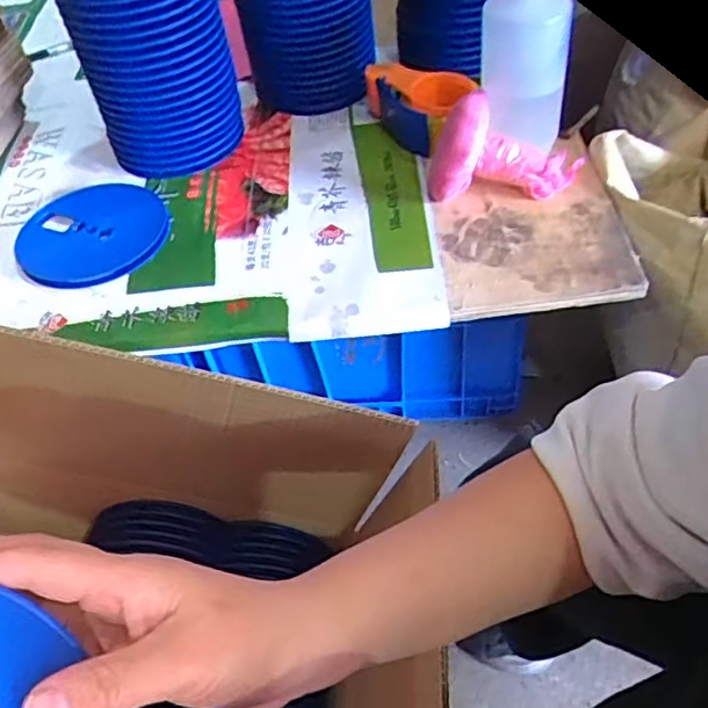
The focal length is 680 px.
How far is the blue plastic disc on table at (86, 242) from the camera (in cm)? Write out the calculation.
Opposite edges: (15, 260), (167, 209)
Real span: about 19.0 cm
Apparent span = sqrt((167 - 15)^2 + (260 - 209)^2) = 160 px
Depth = focal length * real span / apparent span = 680 * 19.0 / 160 = 80.8 cm
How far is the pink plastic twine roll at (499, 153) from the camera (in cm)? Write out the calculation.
Opposite edges: (429, 160), (585, 160)
Real span: about 17.4 cm
Apparent span = 585 - 429 = 156 px
Depth = focal length * real span / apparent span = 680 * 17.4 / 156 = 75.8 cm
